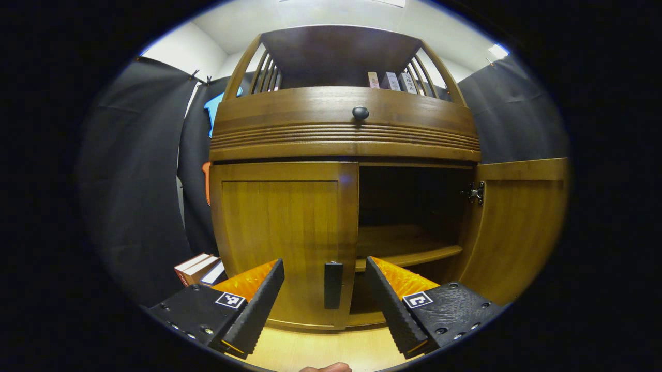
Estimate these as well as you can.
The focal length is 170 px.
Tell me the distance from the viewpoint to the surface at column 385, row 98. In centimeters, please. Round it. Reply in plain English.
The surface at column 385, row 98 sits 24 centimeters from the camera.
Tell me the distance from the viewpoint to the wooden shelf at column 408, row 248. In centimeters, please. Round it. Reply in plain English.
The wooden shelf at column 408, row 248 sits 34 centimeters from the camera.
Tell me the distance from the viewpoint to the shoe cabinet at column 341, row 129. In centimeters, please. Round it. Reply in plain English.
The shoe cabinet at column 341, row 129 sits 24 centimeters from the camera.
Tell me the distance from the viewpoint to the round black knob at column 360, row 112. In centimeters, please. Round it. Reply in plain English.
The round black knob at column 360, row 112 sits 23 centimeters from the camera.
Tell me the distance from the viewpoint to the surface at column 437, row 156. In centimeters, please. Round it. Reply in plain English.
The surface at column 437, row 156 sits 24 centimeters from the camera.
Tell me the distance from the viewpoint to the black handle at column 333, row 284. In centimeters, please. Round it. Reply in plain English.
The black handle at column 333, row 284 sits 27 centimeters from the camera.
